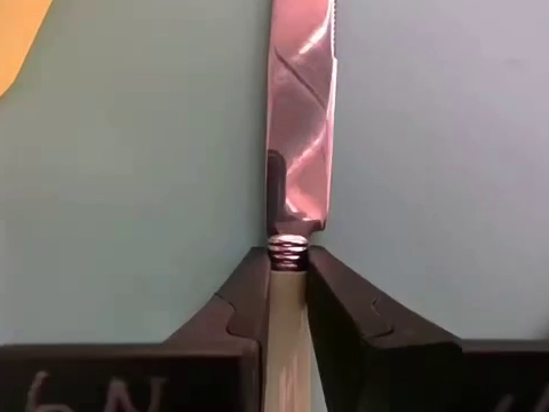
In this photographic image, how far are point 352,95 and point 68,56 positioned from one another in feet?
0.245

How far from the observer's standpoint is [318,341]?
0.298ft

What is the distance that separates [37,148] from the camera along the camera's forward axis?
95 mm

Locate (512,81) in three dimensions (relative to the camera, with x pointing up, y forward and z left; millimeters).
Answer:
(32, 97, -61)

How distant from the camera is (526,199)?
9.9cm

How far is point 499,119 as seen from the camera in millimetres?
97

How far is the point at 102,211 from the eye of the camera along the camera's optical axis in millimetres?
96

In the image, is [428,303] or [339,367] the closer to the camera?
[339,367]

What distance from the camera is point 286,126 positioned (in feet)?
0.314

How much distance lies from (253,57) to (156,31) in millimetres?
26

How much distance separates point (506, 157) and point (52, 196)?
4.68 inches

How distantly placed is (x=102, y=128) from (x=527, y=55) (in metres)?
0.111

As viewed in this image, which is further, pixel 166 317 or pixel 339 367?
pixel 166 317

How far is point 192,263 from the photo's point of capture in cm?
9.8

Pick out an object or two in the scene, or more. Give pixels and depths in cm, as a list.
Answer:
- knife (302,115): 9.6 cm
- ribbed collar (287,248): 9.7 cm

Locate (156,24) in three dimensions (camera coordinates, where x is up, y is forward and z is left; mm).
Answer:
(47, 94, 31)

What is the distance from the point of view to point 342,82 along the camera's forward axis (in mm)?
97
